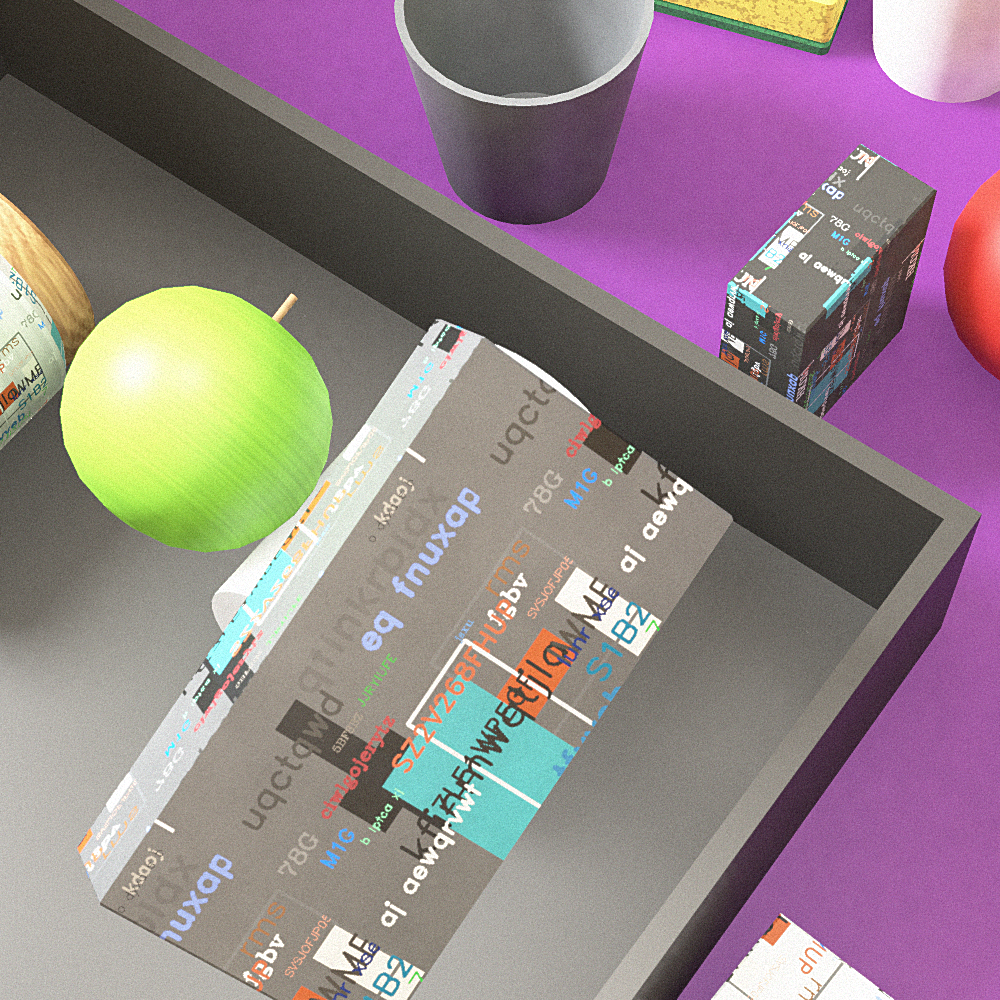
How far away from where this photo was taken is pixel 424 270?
0.709 meters

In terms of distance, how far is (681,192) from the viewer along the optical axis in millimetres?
772

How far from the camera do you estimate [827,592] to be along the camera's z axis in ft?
2.266

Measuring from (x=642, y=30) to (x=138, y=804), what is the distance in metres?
0.309

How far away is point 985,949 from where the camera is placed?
25.05 inches

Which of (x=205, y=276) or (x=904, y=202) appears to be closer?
(x=904, y=202)

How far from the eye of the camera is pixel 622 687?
0.676 metres

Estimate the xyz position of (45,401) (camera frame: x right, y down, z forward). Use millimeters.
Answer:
(-145, -32, 697)

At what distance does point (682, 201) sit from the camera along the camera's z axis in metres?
0.770

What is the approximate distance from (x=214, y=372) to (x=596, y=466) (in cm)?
11.5

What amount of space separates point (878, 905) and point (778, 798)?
0.081 meters

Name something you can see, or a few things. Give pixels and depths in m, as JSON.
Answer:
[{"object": "cup", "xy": [525, 60], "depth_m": 0.779}]

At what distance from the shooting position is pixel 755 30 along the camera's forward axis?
2.627 feet

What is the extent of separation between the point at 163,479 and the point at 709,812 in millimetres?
193

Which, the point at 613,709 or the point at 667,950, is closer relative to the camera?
the point at 667,950

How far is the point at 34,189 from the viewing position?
77.4 cm

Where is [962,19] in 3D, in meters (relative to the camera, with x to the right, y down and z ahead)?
(0.157, -0.163, 0.742)

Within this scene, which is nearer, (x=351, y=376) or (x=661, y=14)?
(x=351, y=376)
